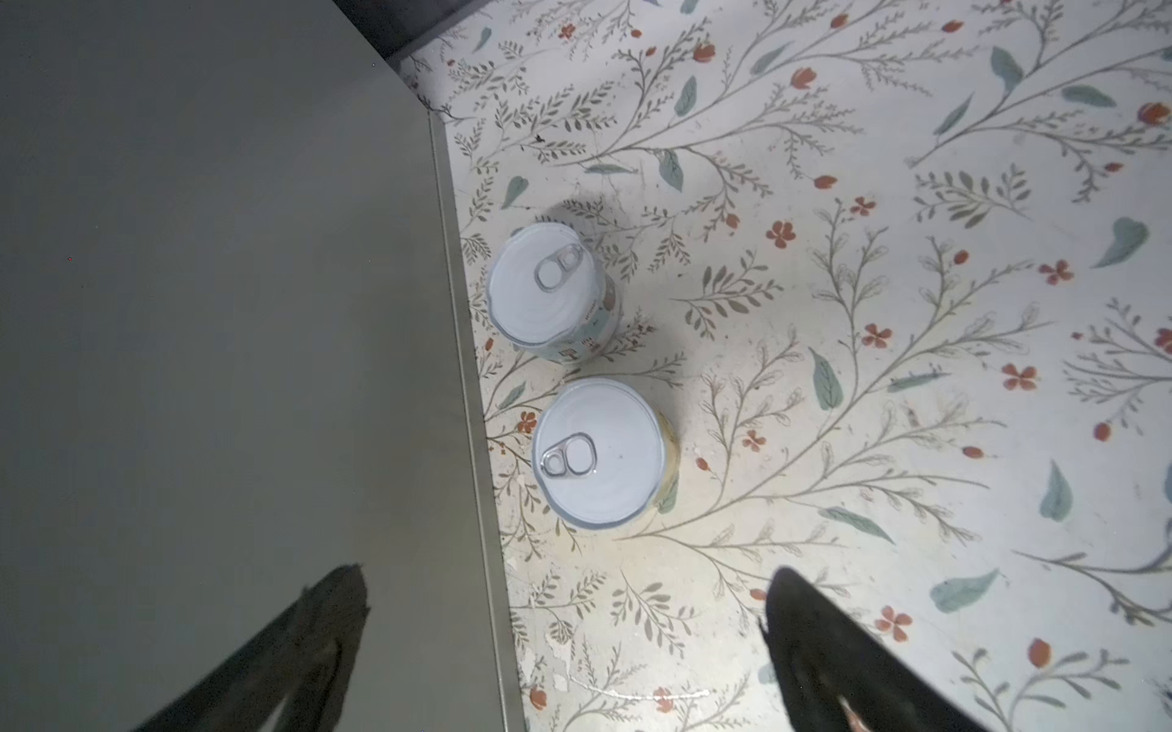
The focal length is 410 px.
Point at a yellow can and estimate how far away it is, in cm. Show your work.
Position in the image: (599, 452)
Edge pixels: (552, 509), (646, 402)
Size in pixels = √((646 − 552)² + (509 − 402)²) = 142 px
Physical size ≈ 7.5 cm
Depth = focal length × physical size / size in pixels = 410 × 7.5 / 142 = 21.7 cm
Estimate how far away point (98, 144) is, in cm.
14.2
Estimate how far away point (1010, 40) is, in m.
0.237
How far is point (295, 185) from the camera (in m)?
0.218
